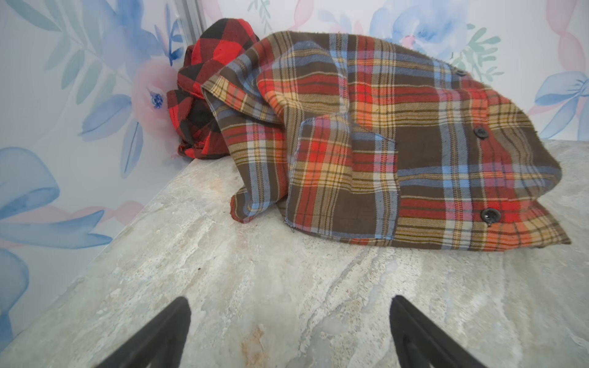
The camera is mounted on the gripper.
1. Looking at this photo, what's the depth of point <145, 179>? A rough figure will do.
The distance from the camera to point <145, 179> is 34 centimetres.
2. What is the distance between point <384, 114> and point <61, 328>, measured point to point? A rough figure will do.
The straight-line distance between point <384, 114> and point <61, 328> is 35 centimetres.
3. Now determine: point <53, 197> or point <497, 168>, which is farther from the camera?
Measured from the camera, the farther of point <53, 197> and point <497, 168> is point <53, 197>.
